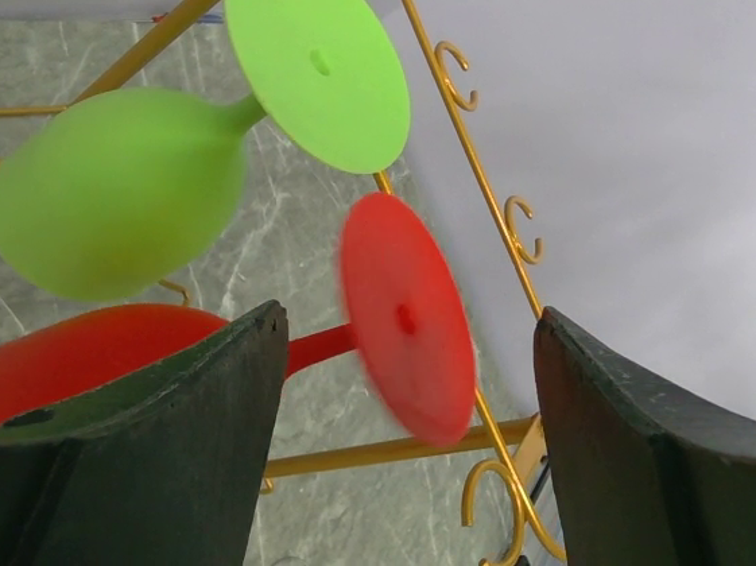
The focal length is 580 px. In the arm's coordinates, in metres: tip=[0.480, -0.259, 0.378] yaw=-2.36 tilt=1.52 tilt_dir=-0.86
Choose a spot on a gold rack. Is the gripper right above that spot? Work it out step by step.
Gold rack: at (516, 431)
Going straight down, the gripper lands at: (370, 329)
Error right in the image: about 0.100 m
Error up in the image: about -0.002 m
Image right, in the arm's axes = (cos(yaw), sin(yaw)) = (cos(-2.36), sin(-2.36)) = (-0.710, -0.704)
Image up, in the arm's axes = (-sin(yaw), cos(yaw)) = (0.704, -0.710)
Move = error right * image right + error up * image up = 0.100 * (-0.710, -0.704) + (-0.002) * (0.704, -0.710) = (-0.072, -0.069) m
Target = tip + move = (0.480, -0.259) + (-0.072, -0.069) = (0.408, -0.328) m
Distance to move = sqrt((-0.072)^2 + (-0.069)^2) = 0.100 m
Lined up (within 0.02 m)? 0.100 >= 0.02, so no
